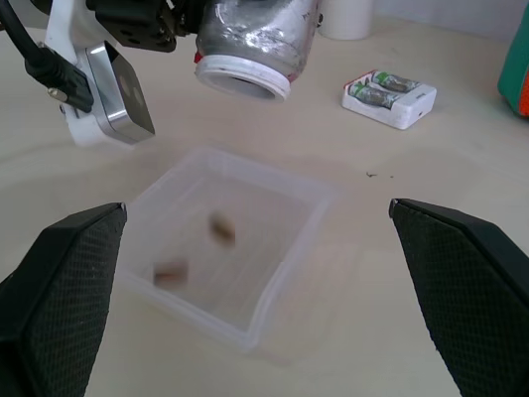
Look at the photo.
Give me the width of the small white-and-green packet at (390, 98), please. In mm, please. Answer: 88 mm
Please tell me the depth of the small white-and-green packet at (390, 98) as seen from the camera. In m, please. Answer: 0.371 m
